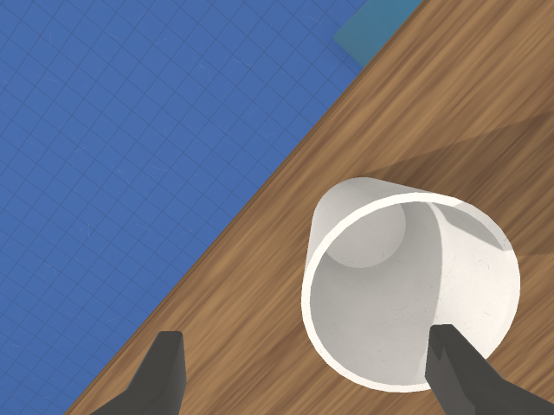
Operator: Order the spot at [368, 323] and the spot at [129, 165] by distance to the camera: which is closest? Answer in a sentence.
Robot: Between the spot at [368, 323] and the spot at [129, 165], the one that comes first in depth is the spot at [368, 323].
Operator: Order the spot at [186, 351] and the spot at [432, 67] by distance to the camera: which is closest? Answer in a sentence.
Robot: Between the spot at [186, 351] and the spot at [432, 67], the one that comes first in depth is the spot at [432, 67].
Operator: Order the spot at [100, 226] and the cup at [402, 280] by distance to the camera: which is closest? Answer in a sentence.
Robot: Between the spot at [100, 226] and the cup at [402, 280], the one that comes first in depth is the cup at [402, 280].
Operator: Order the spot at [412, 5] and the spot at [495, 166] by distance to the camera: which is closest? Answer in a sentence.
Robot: Between the spot at [412, 5] and the spot at [495, 166], the one that comes first in depth is the spot at [495, 166].
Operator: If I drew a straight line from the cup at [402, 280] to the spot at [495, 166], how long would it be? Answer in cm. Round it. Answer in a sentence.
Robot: The distance from the cup at [402, 280] to the spot at [495, 166] is 8cm.
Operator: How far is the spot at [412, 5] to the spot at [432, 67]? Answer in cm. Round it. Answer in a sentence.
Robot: The real-world distance between the spot at [412, 5] and the spot at [432, 67] is approximately 38cm.
